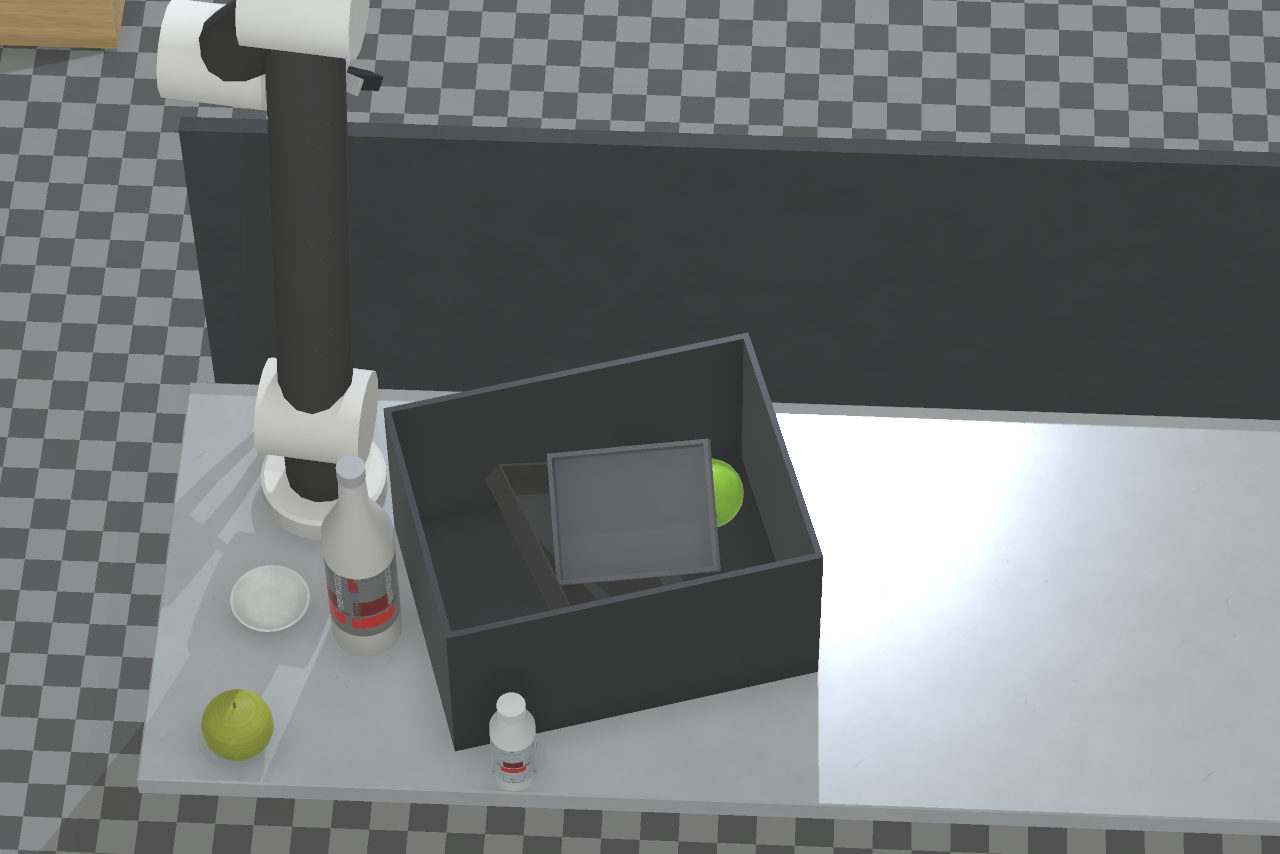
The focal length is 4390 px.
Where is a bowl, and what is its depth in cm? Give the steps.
Position in the image: (270, 598)
Edges: (230, 598), (309, 598)
Size in pixels = 309 − 230 = 79 px
True size ≈ 8.6 cm
Distance = focal length × true size ÷ size in pixels = 4390 × 8.6 ÷ 79 = 477.9 cm
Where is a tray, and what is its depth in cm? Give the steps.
Position in the image: (633, 512)
Edges: (552, 519), (714, 504)
Size in pixels = √((714 − 552)² + (519 − 504)²) = 163 px
True size ≈ 17.3 cm
Distance = focal length × true size ÷ size in pixels = 4390 × 17.3 ÷ 163 = 465.9 cm
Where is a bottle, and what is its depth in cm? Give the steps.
Position in the image: (360, 566)
Edges: (324, 559), (394, 552)
Size in pixels = √((394 − 324)² + (559 − 552)²) = 70 px
True size ≈ 7.3 cm
Distance = focal length × true size ÷ size in pixels = 4390 × 7.3 ÷ 70 = 457.8 cm
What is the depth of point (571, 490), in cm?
460.7
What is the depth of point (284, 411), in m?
4.69
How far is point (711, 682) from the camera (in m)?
4.67
